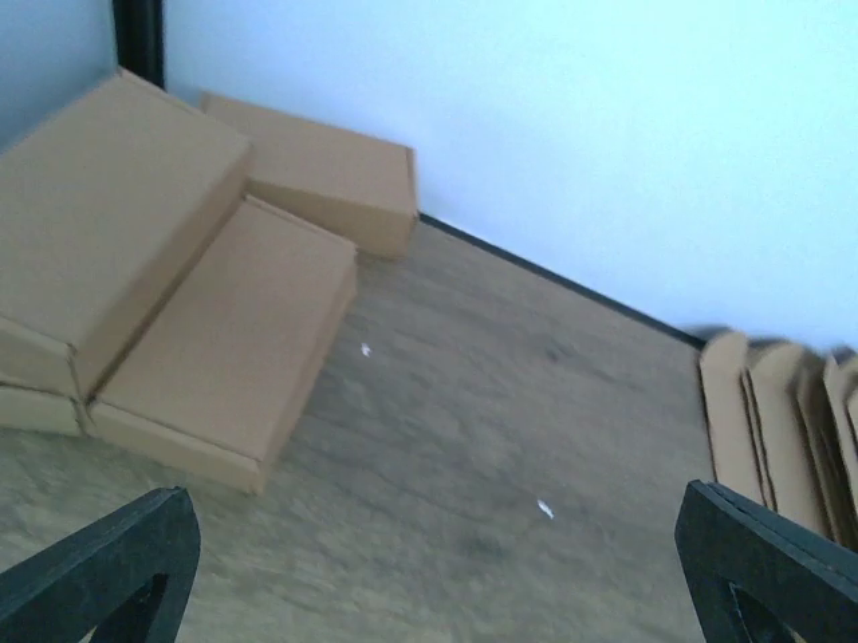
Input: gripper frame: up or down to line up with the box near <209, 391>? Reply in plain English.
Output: Go down.
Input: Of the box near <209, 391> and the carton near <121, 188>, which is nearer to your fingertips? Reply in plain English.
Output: The box is the closer one.
